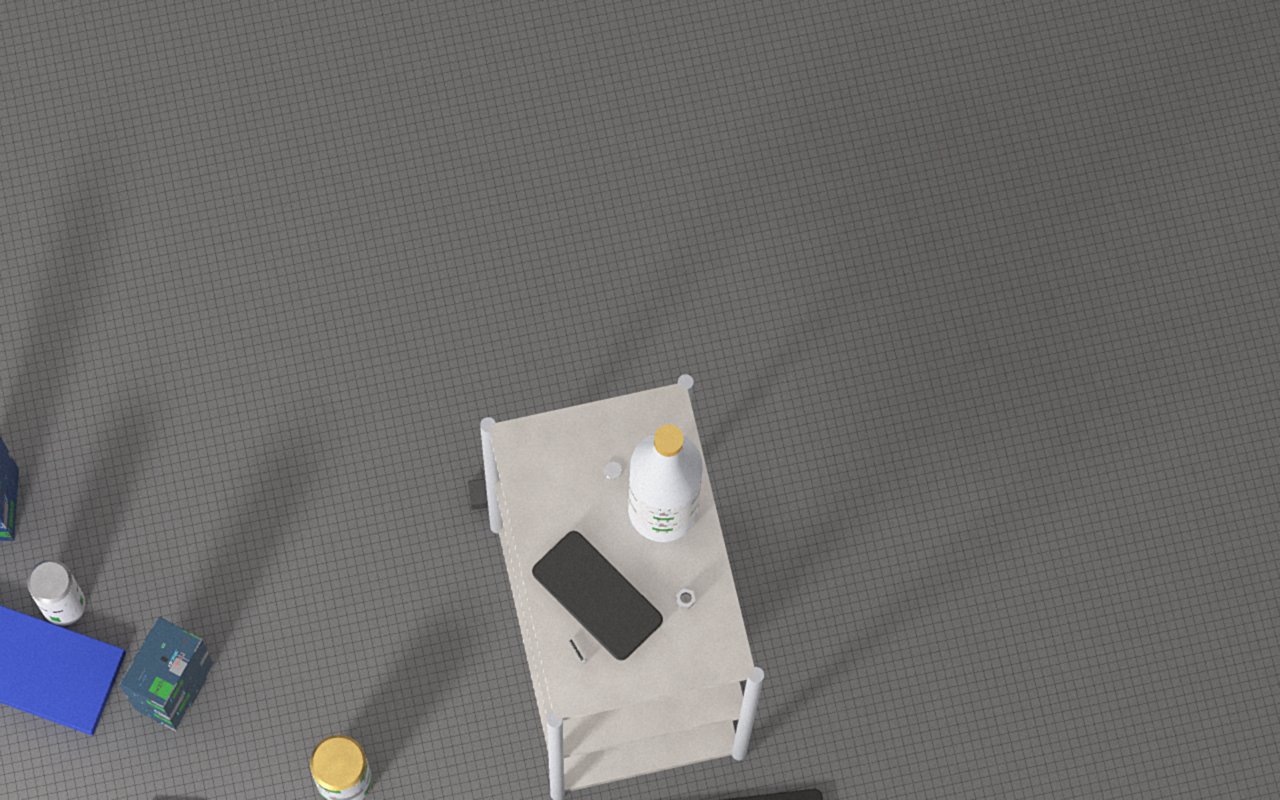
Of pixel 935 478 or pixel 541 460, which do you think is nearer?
pixel 541 460

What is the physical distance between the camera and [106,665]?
4.691 m

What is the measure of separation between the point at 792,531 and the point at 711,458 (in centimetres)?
13.4

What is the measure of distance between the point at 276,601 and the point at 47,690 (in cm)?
29.4

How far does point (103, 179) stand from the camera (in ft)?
15.997

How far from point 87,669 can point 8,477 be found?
0.249 metres

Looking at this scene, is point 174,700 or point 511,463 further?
point 174,700

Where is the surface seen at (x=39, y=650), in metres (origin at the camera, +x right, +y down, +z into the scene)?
(-0.721, 0.301, 4.694)

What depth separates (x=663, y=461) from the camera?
402.1cm

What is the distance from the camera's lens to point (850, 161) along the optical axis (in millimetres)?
4896

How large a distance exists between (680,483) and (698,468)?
30 mm

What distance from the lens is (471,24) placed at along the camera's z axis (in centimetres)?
493.7

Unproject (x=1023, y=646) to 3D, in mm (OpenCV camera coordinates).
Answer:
(465, 299, 4736)

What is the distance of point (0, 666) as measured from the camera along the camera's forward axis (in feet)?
15.383

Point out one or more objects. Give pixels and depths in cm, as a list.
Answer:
- phone (597, 595): 424.2 cm
- box (167, 674): 455.1 cm

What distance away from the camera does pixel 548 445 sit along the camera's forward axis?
4.294 meters

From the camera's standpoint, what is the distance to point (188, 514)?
476.5 centimetres
